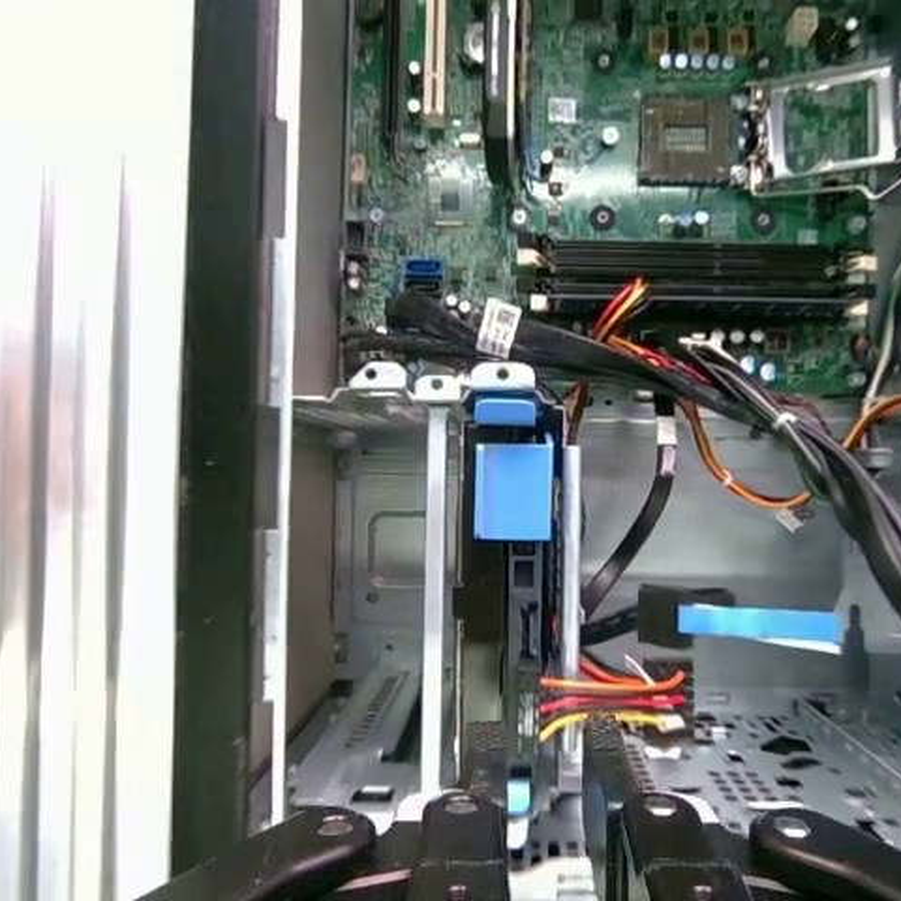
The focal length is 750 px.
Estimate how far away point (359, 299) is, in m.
0.343
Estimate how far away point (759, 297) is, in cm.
31.3
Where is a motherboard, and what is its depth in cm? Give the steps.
Position in the image: (550, 151)
Edge pixels: (348, 194), (864, 198)
Apparent size = √((864 - 348)² + (198 - 194)²) = 516 px
Physical size ≈ 23.9 cm
Distance = focal length · physical size / apparent size = 750 · 23.9 / 516 = 34.7 cm
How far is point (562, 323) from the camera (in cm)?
33.8
